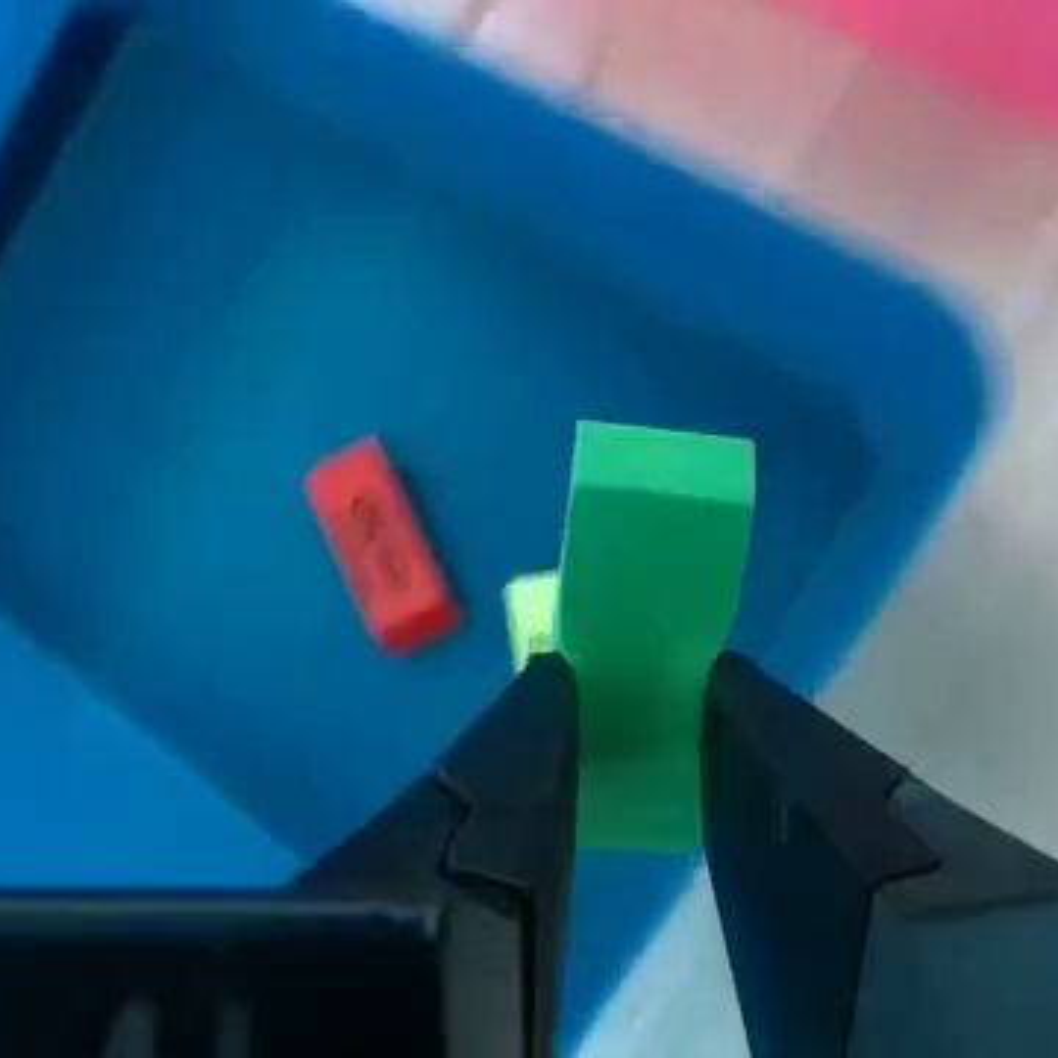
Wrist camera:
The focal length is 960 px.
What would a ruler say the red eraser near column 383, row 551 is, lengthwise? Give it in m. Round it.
Roughly 0.05 metres at its longest.
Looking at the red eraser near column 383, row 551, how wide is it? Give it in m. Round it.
0.02 metres or so.
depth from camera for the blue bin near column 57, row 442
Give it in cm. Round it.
That's 26 centimetres.
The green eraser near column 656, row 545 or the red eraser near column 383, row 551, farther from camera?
That would be the red eraser.
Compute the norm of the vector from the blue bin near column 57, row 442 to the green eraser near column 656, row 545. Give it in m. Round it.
roughly 0.22 metres
